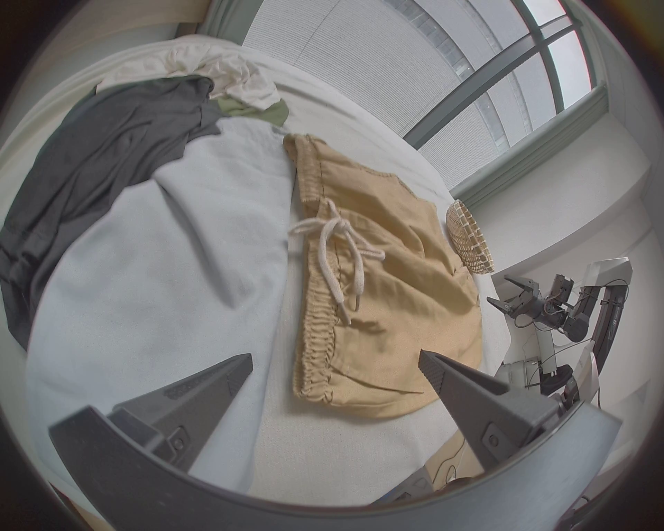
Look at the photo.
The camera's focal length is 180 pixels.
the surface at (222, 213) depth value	12.0 cm
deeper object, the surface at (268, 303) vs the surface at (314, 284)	the surface at (314, 284)
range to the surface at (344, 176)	21.2 cm
